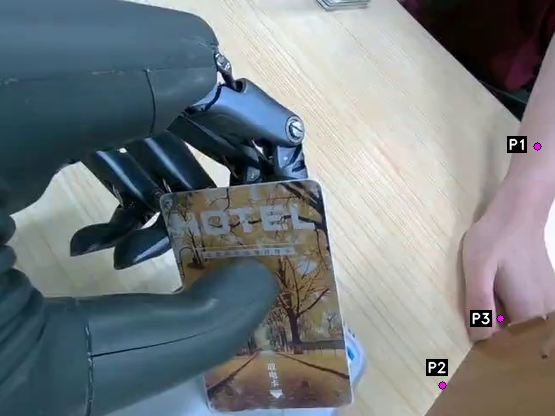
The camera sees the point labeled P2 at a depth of 215 millimetres.
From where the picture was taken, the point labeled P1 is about 296 millimetres away.
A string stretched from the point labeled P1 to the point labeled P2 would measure 205 millimetres.
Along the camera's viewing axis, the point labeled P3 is 248 millimetres out.
